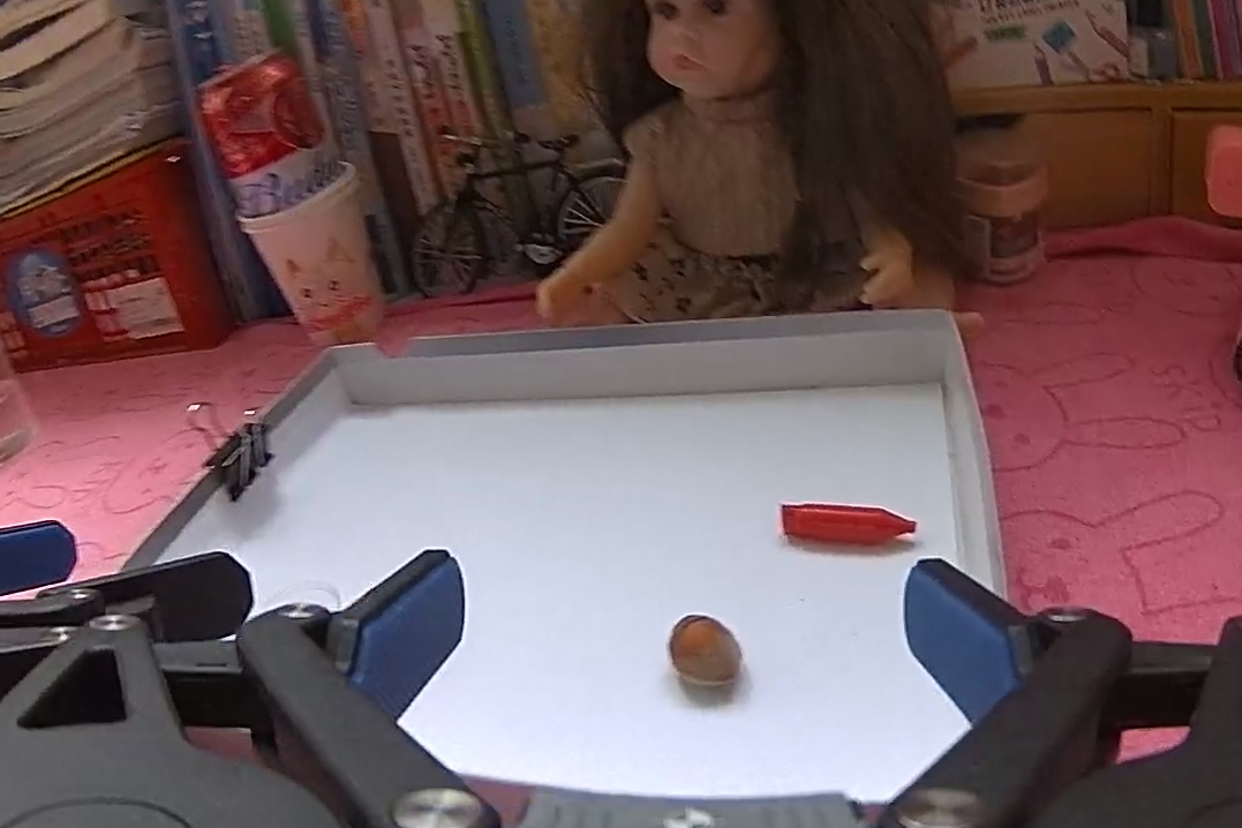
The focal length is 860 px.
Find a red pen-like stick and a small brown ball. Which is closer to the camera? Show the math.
Red pen-like stick: pixel (807, 521), depth ≈ 28.5 cm
Small brown ball: pixel (705, 652), depth ≈ 23.4 cm
Comparison: 23.4 < 28.5
Closer: small brown ball
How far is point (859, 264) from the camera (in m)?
0.394
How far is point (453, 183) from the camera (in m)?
0.539
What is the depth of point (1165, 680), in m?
0.079
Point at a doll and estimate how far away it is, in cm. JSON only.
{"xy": [757, 27], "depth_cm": 36.3}
